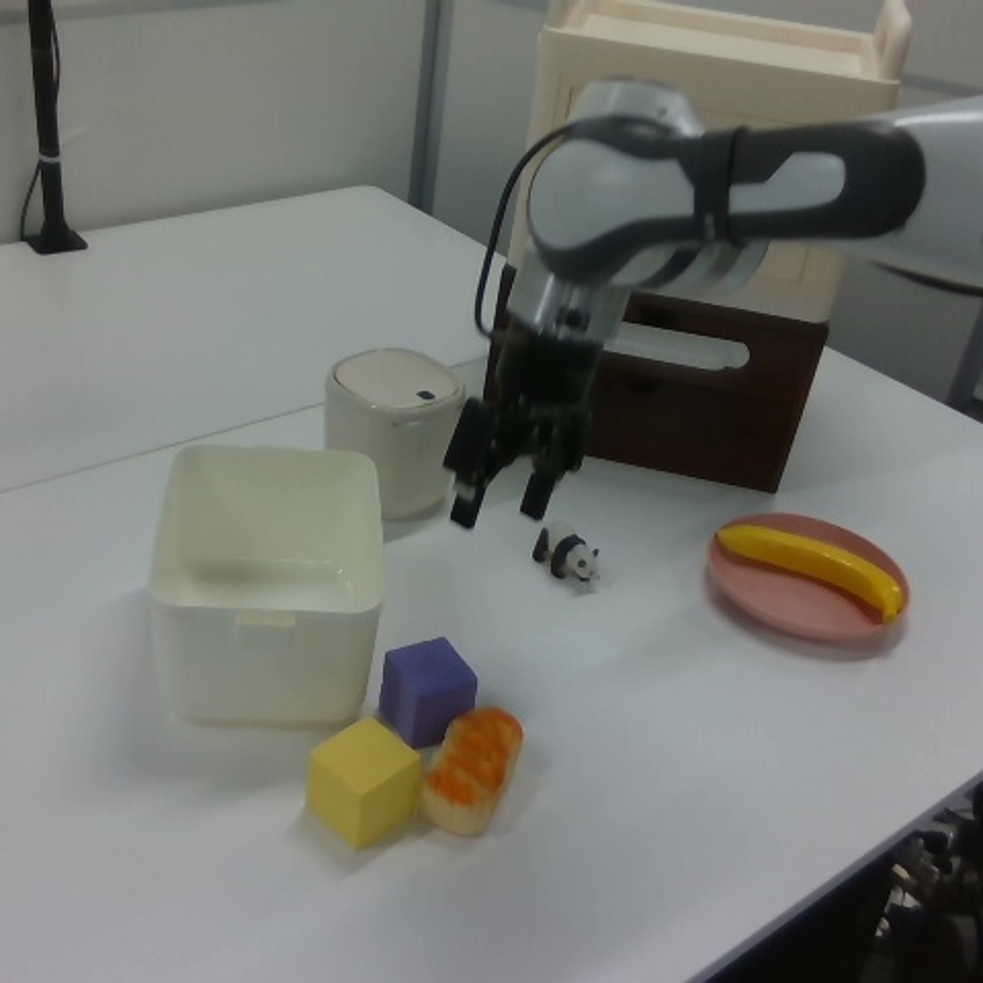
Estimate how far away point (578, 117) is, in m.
0.893
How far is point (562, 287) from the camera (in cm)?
91.0
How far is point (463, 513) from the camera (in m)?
0.967
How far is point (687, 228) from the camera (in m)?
0.733
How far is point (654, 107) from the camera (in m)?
0.868
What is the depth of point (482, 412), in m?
0.931
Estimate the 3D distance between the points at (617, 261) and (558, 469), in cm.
27.1
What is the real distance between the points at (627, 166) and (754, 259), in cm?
14.4
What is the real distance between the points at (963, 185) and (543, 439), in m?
0.405
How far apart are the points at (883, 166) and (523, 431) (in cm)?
36.6
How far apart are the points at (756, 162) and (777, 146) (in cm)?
1.4
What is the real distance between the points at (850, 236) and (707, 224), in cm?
8.2
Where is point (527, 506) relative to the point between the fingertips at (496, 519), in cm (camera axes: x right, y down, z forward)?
2.8, -1.0, 3.3
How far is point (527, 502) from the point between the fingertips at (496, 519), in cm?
4.5
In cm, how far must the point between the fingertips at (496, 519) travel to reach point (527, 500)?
4.5
